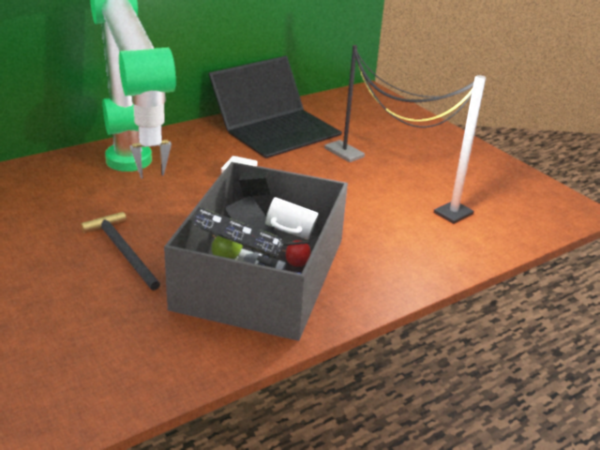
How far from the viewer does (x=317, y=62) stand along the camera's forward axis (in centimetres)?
260.0

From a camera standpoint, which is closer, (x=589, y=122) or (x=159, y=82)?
(x=159, y=82)

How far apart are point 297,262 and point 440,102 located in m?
3.169

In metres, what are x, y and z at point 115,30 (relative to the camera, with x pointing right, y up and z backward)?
(-0.446, 0.471, -1.772)

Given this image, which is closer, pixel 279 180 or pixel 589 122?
pixel 279 180

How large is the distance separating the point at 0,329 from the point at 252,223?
0.598 m

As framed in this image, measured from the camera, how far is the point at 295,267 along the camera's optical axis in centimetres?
175.5

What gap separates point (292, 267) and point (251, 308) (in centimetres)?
24.9

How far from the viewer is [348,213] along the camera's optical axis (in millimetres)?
1981

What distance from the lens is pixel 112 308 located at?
159.5cm

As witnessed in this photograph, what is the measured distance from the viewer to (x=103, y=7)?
6.184ft

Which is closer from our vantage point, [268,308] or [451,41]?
[268,308]

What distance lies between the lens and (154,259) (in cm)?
175.7

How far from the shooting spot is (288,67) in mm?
2488

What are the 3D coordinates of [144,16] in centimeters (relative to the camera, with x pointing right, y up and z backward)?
(-45.5, 61.2, -214.6)

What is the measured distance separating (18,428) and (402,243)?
100.4 cm

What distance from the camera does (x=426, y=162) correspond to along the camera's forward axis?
2.254m
